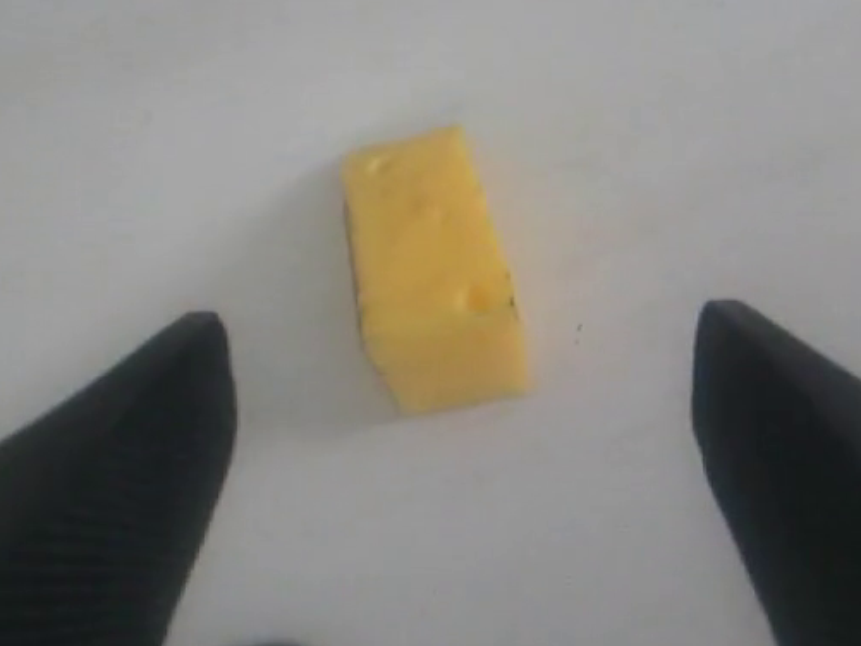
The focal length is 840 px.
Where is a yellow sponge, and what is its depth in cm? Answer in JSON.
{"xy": [432, 268], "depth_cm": 18.7}
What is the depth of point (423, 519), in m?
0.211
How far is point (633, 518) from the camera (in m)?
0.208
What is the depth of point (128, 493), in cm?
8.4
